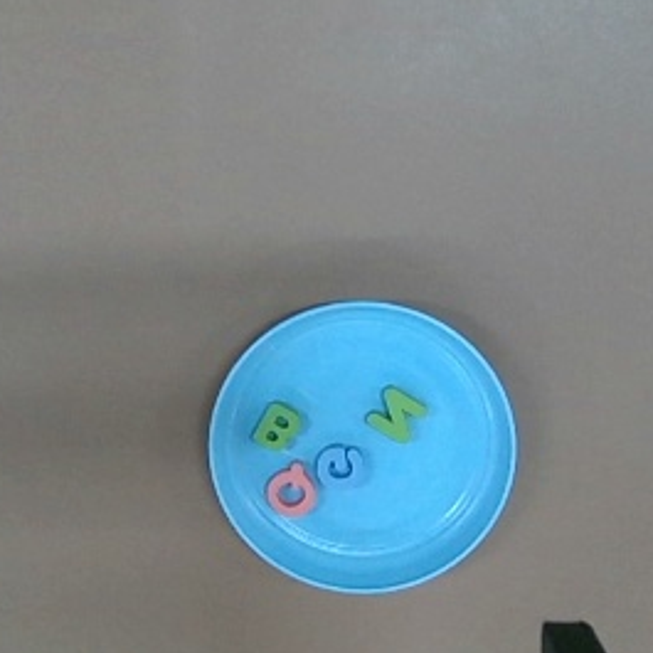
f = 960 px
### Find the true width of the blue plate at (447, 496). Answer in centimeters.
19.9 cm

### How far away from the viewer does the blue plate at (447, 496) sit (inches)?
25.1 in

